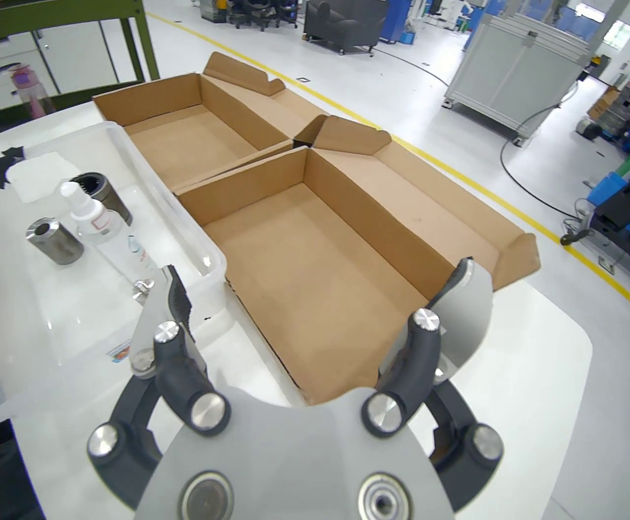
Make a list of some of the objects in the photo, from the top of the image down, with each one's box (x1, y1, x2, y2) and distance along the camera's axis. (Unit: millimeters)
- black armchair: [304, 0, 389, 55], 2802 mm
- open cardboard box: [94, 53, 327, 192], 477 mm
- open cardboard box: [179, 117, 539, 403], 350 mm
- metal cylinder: [70, 172, 132, 226], 294 mm
- metal cylinder: [26, 218, 84, 265], 255 mm

